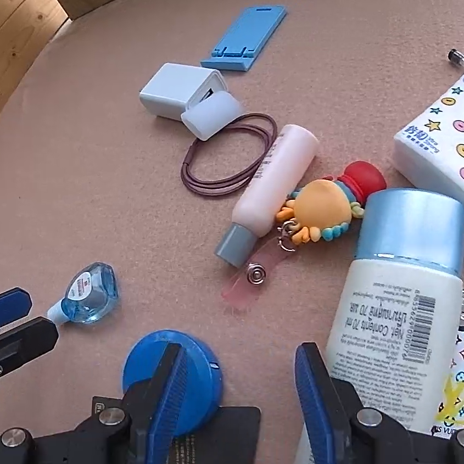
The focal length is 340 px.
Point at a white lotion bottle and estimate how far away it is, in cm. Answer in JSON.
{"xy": [293, 150], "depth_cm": 14.6}
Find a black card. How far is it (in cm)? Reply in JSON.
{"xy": [211, 462], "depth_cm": 13.6}
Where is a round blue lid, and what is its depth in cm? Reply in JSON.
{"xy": [201, 401], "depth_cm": 13.4}
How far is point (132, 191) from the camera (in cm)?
20.3
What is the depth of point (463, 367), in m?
0.101
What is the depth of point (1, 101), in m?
0.371
